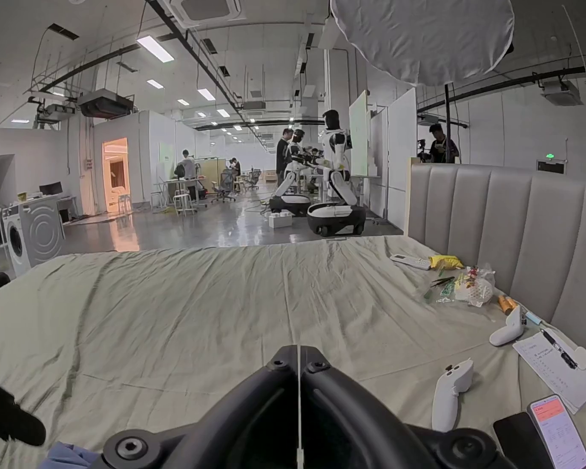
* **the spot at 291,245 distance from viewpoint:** 3.4 feet
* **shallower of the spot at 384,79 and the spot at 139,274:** The spot at 139,274
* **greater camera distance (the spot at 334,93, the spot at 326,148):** The spot at 334,93
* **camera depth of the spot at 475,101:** 16.6 feet
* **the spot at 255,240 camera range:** 10.1 feet
